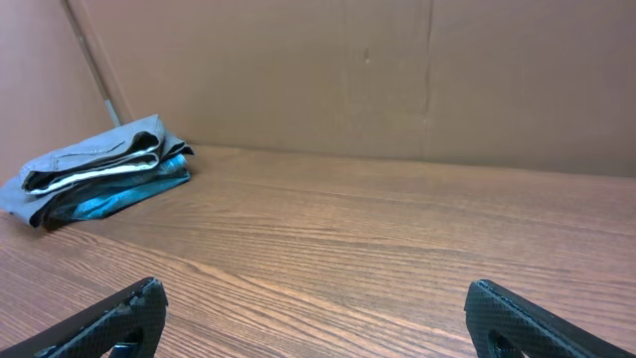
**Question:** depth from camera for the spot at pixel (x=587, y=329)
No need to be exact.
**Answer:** Roughly 27 centimetres from the viewpoint.

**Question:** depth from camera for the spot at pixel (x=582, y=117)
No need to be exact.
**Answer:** Roughly 48 centimetres from the viewpoint.

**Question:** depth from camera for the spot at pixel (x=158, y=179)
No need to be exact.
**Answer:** Roughly 60 centimetres from the viewpoint.

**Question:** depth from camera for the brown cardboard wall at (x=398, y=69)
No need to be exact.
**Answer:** Roughly 55 centimetres from the viewpoint.

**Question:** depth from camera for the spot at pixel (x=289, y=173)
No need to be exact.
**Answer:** Roughly 63 centimetres from the viewpoint.

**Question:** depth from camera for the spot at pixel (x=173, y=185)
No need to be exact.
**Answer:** Roughly 62 centimetres from the viewpoint.

